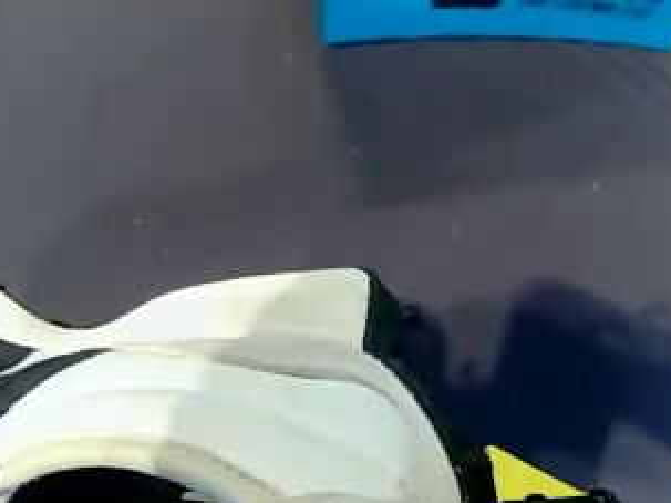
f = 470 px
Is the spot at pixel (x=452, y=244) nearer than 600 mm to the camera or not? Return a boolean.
True
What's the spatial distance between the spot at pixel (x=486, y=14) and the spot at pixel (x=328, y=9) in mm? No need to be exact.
125 mm.
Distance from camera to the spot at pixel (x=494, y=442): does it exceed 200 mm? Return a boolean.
True
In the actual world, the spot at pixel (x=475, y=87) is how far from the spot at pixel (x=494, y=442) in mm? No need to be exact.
272 mm.
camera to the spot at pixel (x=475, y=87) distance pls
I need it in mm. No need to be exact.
348 mm.
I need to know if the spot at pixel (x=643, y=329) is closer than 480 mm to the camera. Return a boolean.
True
